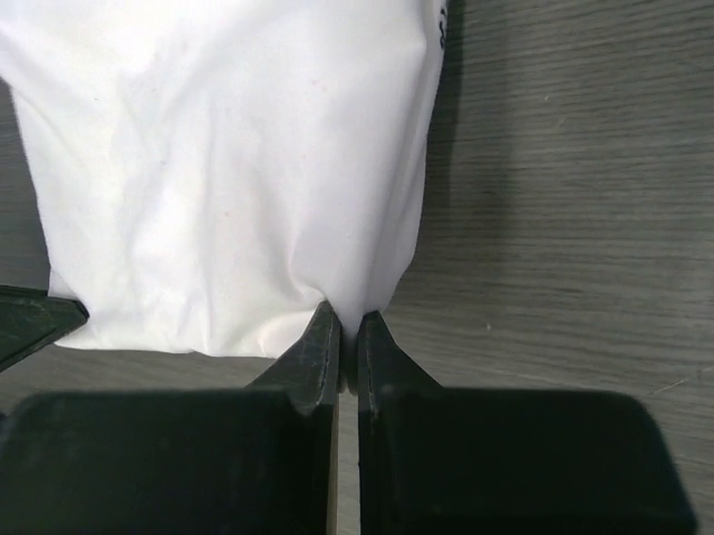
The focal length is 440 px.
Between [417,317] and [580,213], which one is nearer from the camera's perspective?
[580,213]

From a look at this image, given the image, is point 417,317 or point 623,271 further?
point 417,317

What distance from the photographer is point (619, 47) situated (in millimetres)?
129

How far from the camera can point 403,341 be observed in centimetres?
18.7

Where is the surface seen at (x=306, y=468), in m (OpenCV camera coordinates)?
(-0.007, 0.026, 0.056)

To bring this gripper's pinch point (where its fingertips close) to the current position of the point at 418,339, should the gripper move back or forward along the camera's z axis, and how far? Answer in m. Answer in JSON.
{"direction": "forward", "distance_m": 0.034}

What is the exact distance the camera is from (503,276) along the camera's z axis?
161 millimetres

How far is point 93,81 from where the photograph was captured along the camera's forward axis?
188 mm

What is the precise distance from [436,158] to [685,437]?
0.139 m

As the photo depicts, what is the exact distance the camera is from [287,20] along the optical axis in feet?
0.465

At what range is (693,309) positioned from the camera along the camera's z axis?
0.454 ft

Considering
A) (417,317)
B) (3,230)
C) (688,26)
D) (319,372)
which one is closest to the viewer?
(319,372)

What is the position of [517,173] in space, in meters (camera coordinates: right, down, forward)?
(0.055, -0.032, 0.150)

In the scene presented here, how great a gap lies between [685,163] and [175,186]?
0.597 feet

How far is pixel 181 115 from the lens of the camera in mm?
171

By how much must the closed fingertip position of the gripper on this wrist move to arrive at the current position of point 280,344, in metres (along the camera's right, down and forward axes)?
(-0.028, 0.013, 0.023)

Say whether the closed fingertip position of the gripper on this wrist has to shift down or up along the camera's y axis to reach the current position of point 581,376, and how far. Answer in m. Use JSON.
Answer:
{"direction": "down", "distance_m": 0.022}

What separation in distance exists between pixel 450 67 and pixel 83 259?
19.4 cm

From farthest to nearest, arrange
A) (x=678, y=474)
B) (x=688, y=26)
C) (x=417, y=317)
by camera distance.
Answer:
1. (x=417, y=317)
2. (x=688, y=26)
3. (x=678, y=474)

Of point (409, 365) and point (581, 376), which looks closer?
point (409, 365)

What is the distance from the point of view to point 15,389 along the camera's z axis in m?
0.353

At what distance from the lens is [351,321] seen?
0.131m

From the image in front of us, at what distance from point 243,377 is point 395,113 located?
0.163 metres

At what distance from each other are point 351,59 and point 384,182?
1.65 inches

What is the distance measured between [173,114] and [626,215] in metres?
0.170

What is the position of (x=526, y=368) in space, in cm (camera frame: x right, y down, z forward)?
(6.4, 3.9, 16.7)

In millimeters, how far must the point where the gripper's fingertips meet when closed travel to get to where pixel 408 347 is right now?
47
